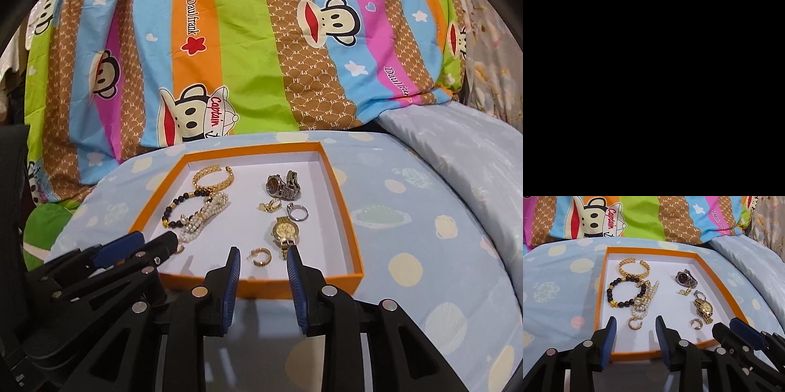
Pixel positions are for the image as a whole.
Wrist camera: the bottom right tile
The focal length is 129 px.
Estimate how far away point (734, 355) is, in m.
0.072
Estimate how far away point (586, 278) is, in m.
0.218
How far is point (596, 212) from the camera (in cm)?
36.7
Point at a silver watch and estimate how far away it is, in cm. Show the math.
Location: (686, 278)
Edge pixels: (679, 271), (691, 287)
Apparent span = sqrt((691 - 679)**2 + (287 - 271)**2) = 20 px
Actual span ~ 3.7 cm
Distance = focal length * actual span / apparent span = 129 * 3.7 / 20 = 23.9 cm
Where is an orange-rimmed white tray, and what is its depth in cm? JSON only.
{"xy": [602, 279], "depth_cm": 18.1}
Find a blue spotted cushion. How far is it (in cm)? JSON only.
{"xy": [542, 296], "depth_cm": 17.3}
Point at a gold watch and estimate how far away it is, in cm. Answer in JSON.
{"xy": [703, 308], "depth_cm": 17.1}
